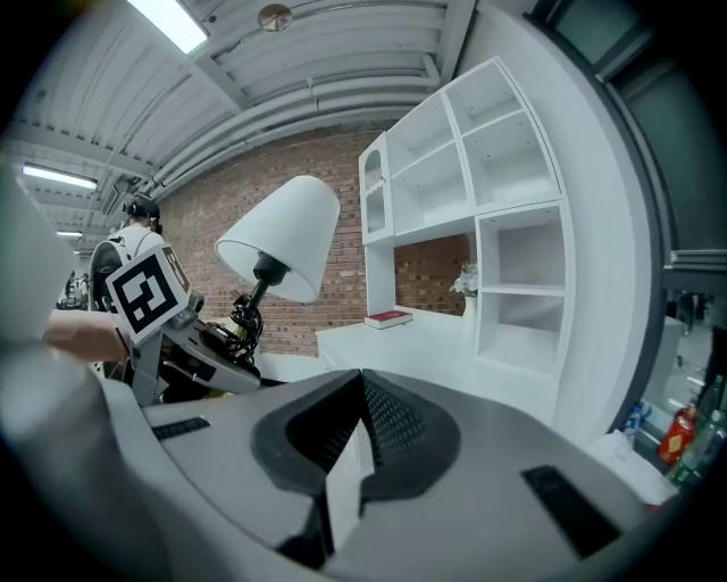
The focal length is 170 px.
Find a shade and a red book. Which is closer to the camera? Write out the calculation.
Shade: at (274, 227), depth ≈ 16.9 cm
Red book: at (384, 319), depth ≈ 96.9 cm
Compare the depths: 16.9 < 96.9
Closer: shade
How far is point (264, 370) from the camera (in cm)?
148.9
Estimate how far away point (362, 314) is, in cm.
136.6
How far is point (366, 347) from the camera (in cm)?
72.2
